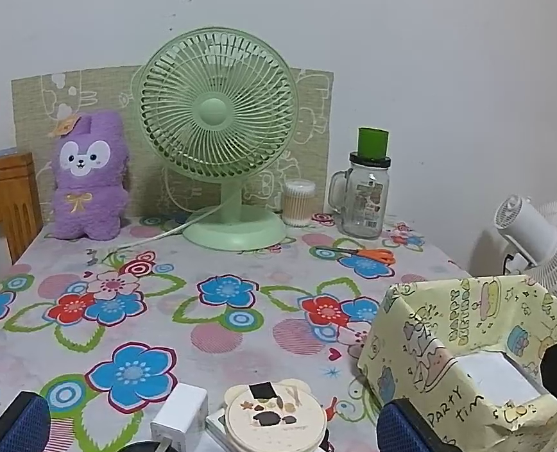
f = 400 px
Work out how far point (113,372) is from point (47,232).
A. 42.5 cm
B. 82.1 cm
A
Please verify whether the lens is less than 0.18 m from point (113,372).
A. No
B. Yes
A
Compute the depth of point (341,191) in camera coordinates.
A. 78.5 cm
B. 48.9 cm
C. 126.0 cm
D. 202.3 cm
A
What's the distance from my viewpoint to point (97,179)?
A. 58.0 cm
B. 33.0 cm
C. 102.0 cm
A
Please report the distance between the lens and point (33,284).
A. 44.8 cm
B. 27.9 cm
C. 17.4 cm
A
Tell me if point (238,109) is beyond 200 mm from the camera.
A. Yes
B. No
A
